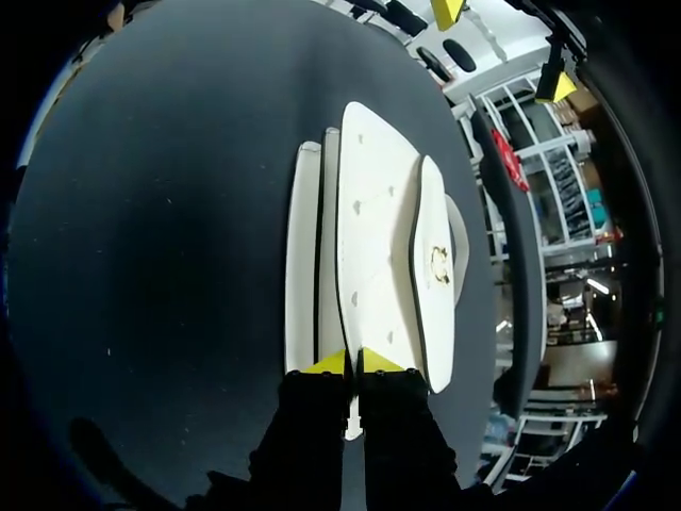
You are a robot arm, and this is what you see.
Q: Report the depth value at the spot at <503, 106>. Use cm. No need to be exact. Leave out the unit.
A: 237
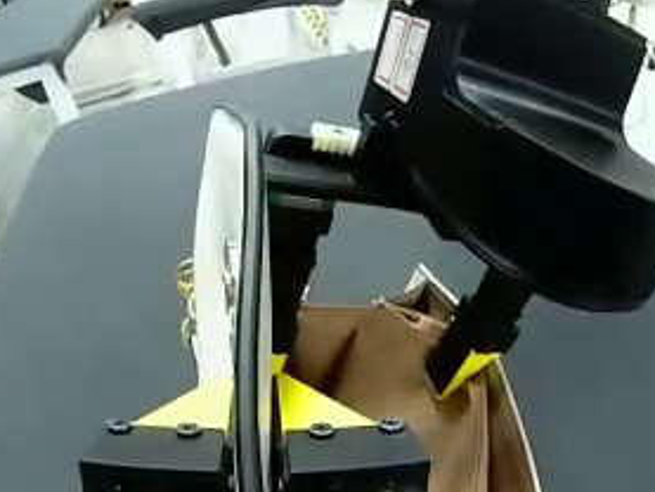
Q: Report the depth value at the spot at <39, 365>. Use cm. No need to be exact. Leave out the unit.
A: 37
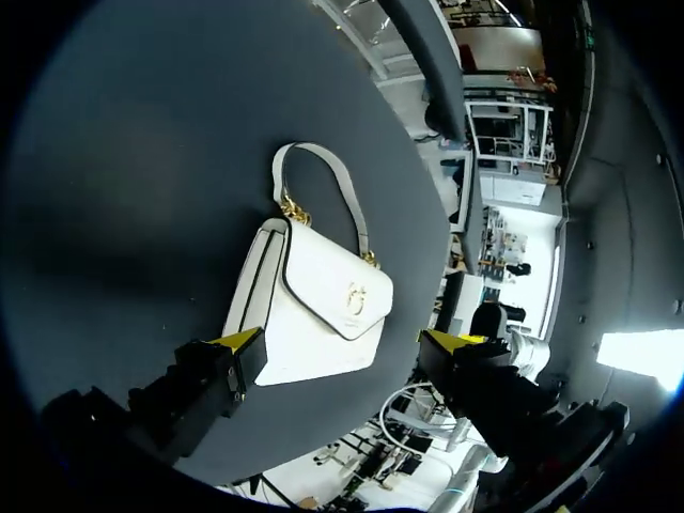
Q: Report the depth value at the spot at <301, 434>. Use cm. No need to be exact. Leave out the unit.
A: 30
